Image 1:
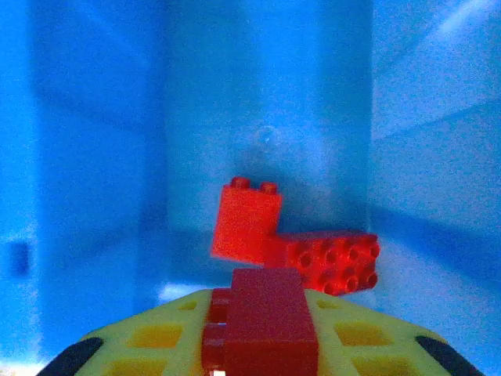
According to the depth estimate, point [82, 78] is 10.3 centimeters from the camera.
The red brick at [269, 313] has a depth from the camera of 6.9 centimeters.
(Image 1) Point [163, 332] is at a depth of 7.1 centimeters.
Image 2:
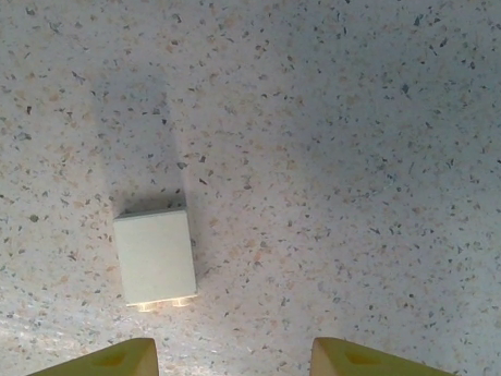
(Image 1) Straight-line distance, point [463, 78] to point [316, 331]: 9.9 centimeters.
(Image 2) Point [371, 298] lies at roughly 21.0 centimeters from the camera.
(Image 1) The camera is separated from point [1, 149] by 8.5 centimeters.
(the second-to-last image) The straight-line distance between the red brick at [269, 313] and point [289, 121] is 14.0 centimeters.
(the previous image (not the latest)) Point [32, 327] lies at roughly 8.7 centimeters from the camera.
